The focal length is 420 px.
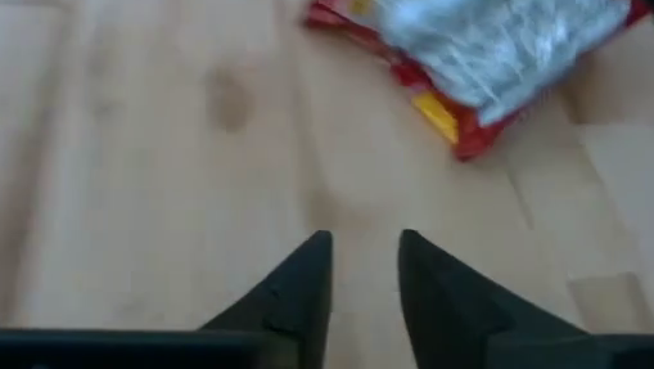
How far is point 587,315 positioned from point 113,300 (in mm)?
165

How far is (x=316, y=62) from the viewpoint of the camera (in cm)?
19.4

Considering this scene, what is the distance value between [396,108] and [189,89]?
0.09 meters

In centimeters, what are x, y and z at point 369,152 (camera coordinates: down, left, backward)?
(-1.3, -1.8, -17.3)

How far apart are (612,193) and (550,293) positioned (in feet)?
0.21

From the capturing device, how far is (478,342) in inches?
2.43

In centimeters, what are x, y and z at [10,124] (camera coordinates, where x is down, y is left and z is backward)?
(-2.3, 11.9, -15.5)

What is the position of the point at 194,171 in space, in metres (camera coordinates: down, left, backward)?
(-0.005, 0.050, -0.157)

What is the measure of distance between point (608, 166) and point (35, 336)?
0.718 feet

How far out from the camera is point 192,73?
180 millimetres

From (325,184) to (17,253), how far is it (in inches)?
4.15

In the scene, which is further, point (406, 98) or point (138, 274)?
point (406, 98)

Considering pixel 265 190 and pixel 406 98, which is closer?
pixel 265 190

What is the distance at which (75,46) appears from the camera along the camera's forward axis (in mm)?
178

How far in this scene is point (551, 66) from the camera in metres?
0.17

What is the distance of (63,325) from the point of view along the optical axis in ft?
0.41

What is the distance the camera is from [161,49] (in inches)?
7.24

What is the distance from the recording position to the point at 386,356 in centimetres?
13.5

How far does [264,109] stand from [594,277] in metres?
0.15

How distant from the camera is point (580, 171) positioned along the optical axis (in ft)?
0.61

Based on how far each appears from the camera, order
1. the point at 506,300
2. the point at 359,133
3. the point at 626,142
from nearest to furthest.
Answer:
the point at 506,300, the point at 359,133, the point at 626,142

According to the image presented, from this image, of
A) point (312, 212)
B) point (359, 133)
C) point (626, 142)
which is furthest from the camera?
point (626, 142)

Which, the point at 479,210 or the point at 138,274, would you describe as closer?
the point at 138,274
